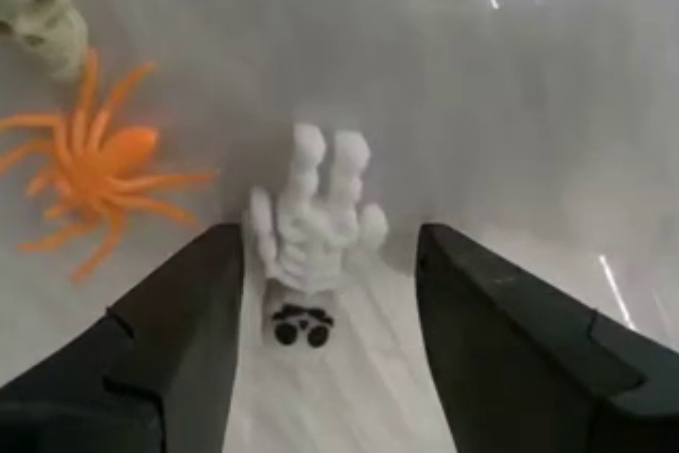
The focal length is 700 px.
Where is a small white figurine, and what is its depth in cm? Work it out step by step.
Position in the image: (317, 236)
Opposite edges: (257, 244), (388, 223)
Apparent size = sqrt((388 - 257)**2 + (244 - 223)**2) = 133 px
Physical size ~ 2.2 cm
Distance = focal length * physical size / apparent size = 700 * 2.2 / 133 = 11.6 cm
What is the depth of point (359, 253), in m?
0.115
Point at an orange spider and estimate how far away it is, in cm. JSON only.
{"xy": [90, 167], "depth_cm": 11.0}
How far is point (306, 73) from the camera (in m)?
0.106
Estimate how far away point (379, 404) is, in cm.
12.6
